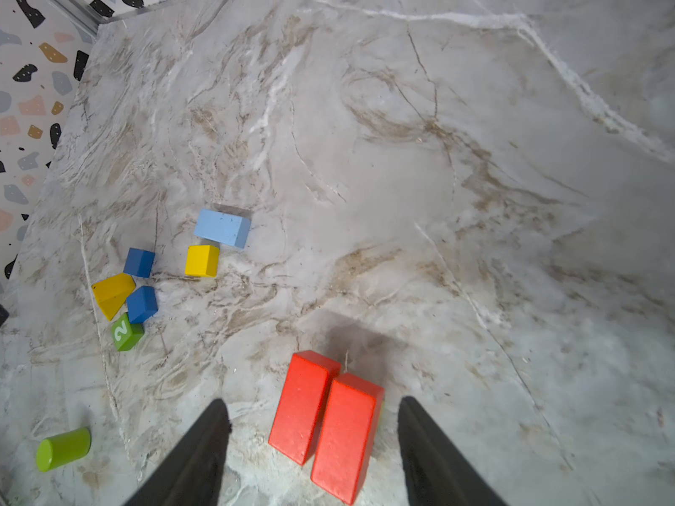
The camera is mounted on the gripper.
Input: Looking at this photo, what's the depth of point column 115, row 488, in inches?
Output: Roughly 11.2 inches.
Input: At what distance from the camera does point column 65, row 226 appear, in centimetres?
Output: About 41.7 centimetres from the camera.
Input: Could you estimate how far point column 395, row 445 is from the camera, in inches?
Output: 8.2 inches.
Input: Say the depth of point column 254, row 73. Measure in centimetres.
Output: I'd say 33.5 centimetres.
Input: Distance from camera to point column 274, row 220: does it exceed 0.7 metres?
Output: nope
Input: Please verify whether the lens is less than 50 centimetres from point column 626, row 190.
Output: yep
